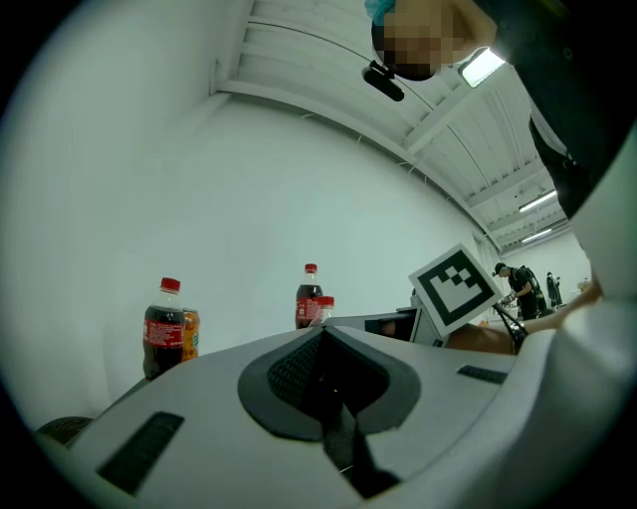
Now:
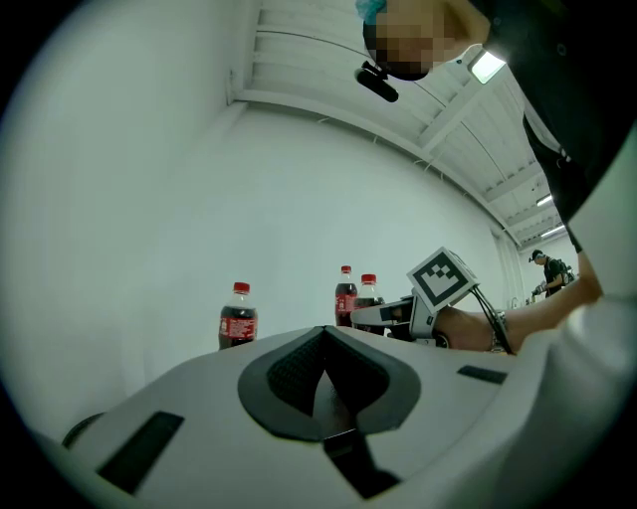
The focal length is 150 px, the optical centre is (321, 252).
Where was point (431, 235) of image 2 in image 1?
[413, 237]
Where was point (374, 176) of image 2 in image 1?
[356, 175]
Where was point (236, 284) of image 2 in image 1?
[164, 280]
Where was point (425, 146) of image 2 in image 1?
[410, 148]
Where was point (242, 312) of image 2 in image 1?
[169, 315]
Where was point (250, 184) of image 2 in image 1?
[221, 176]
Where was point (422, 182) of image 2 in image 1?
[405, 184]
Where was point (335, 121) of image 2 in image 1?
[320, 119]
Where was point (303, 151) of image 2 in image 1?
[282, 145]
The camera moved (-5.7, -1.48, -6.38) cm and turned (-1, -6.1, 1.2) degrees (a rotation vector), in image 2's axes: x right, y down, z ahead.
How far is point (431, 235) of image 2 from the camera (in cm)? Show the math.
Same point in image 1: (413, 237)
Lens distortion: too large to triangulate
Depth by eye ≈ 112.4 cm
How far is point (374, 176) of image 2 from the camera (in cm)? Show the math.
Same point in image 1: (356, 175)
Lens distortion: too large to triangulate
Depth by eye ≈ 112.3 cm
